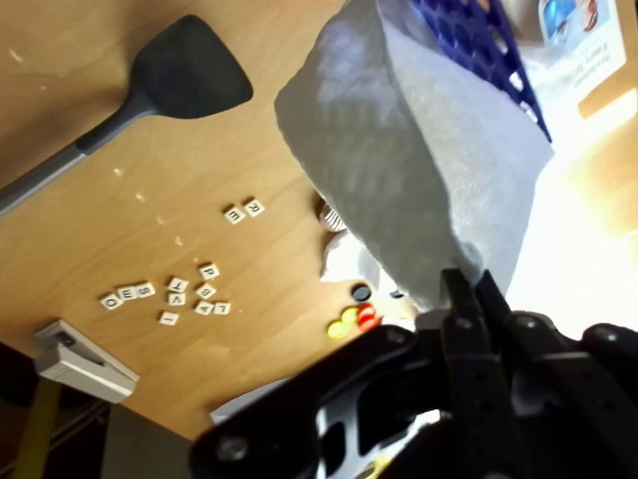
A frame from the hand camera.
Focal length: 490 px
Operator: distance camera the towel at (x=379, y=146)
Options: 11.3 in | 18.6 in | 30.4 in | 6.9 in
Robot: 6.9 in
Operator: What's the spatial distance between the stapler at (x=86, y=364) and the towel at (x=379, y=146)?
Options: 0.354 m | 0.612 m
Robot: 0.612 m
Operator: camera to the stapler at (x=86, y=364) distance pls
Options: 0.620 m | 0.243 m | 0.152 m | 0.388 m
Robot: 0.620 m
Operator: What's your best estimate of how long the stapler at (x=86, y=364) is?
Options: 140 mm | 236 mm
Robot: 140 mm
